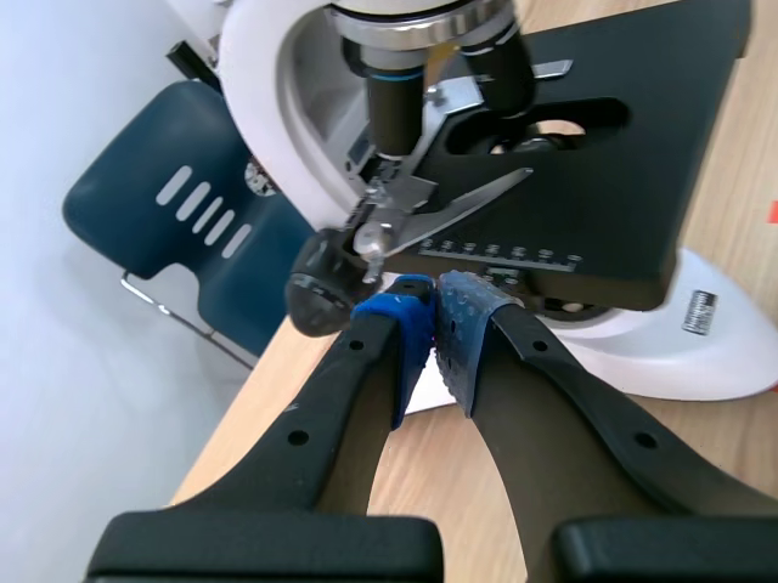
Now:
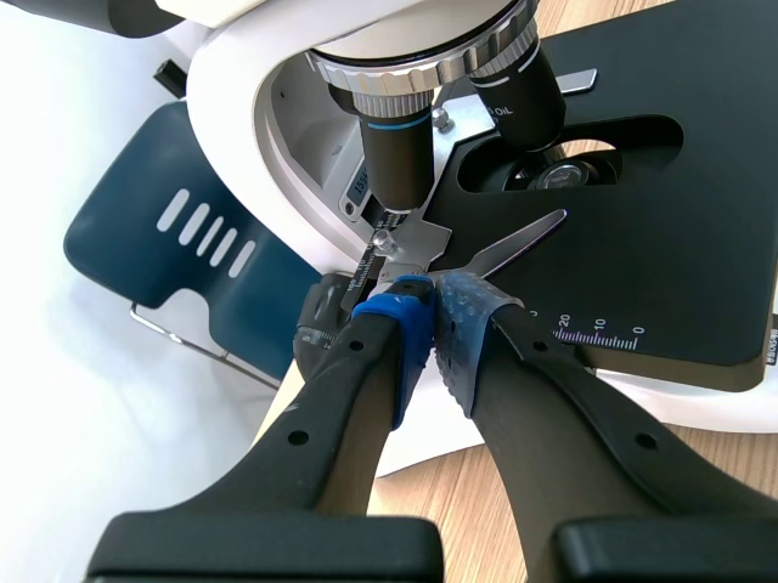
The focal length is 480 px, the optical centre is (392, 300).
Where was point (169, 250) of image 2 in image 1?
[166, 224]
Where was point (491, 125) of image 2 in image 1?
[478, 101]
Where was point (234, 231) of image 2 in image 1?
[231, 212]
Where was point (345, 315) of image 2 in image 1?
[336, 264]
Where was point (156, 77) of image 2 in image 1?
[168, 56]
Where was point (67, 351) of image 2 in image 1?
[55, 312]
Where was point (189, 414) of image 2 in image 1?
[169, 388]
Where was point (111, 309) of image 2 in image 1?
[103, 275]
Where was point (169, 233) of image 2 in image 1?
[167, 208]
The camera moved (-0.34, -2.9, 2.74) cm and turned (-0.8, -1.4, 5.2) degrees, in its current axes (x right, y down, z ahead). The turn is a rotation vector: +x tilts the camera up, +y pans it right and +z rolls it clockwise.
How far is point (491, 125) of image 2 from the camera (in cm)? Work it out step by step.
In image 1: (478, 101)
Lens distortion: small
Corrected for the turn = (478, 101) rotated by (0.8, 1.4, -5.2) degrees = (472, 85)
Parallax in y = 85 - 125 = -40 px
Pixels from centre = 85 - 300 = -215 px
Depth = (focal length * move down - pixels from centre * move ahead) / parallax = (480 * (-2.9) - (-215) * 2.74) / (-40) = (-1392 - (-589.1)) / (-40) = -802.9 / (-40) = 20.1 cm
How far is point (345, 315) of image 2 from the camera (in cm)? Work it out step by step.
In image 1: (336, 264)
Lens distortion: small
Corrected for the turn = (336, 264) rotated by (0.8, 1.4, -5.2) degrees = (344, 262)
Parallax in y = 262 - 315 = -53 px
Pixels from centre = 262 - 300 = -38 px
Depth = (focal length * move down - pixels from centre * move ahead) / parallax = (480 * (-2.9) - (-38) * 2.74) / (-53) = (-1392 - (-104.12)) / (-53) = -1287.88 / (-53) = 24.3 cm
